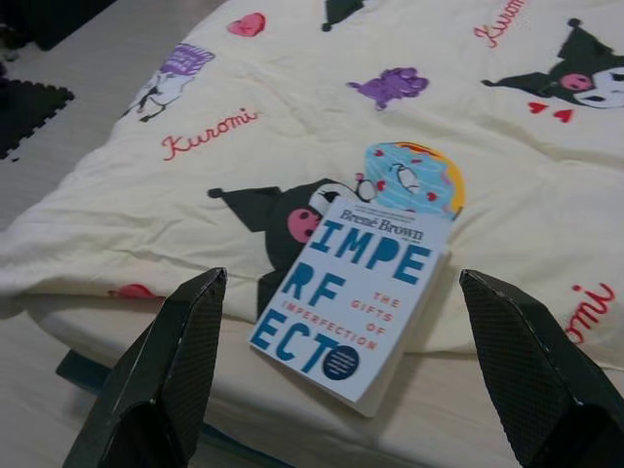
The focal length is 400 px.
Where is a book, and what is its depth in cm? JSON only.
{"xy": [336, 322], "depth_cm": 38.2}
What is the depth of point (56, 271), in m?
0.437
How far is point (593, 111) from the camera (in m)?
0.514
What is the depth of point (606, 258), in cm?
38.8
